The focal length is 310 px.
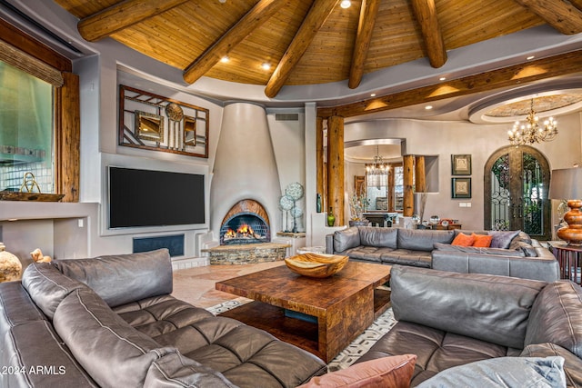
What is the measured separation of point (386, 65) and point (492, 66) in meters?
1.69

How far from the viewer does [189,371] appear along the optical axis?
748 millimetres

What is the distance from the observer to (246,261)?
5895 mm

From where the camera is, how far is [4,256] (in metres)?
3.30

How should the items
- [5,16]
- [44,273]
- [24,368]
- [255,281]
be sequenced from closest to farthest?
[24,368] < [44,273] < [255,281] < [5,16]

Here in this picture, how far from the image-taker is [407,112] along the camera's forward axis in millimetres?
7715

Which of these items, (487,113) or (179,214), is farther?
(487,113)

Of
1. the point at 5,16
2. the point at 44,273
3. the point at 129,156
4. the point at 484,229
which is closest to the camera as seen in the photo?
the point at 44,273

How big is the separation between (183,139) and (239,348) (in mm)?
4805

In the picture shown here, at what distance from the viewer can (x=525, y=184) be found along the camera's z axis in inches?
306

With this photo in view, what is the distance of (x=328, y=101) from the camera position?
646cm

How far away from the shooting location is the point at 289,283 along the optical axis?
273 cm

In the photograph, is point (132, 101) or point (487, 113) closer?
point (132, 101)

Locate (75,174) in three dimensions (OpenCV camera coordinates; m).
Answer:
(-3.15, -0.29, 4.46)

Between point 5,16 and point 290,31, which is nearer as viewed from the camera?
point 5,16

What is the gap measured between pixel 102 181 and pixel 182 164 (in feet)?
4.43

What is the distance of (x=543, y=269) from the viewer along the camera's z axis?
2545 millimetres

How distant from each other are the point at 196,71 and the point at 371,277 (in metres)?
4.42

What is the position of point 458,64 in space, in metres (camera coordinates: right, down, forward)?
(2.72, -2.10, 4.97)

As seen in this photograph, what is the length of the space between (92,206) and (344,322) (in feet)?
12.7

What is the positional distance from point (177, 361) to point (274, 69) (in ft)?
19.5

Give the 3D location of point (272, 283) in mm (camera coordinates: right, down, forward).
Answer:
(-168, 803, 2760)

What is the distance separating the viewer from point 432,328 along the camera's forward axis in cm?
186
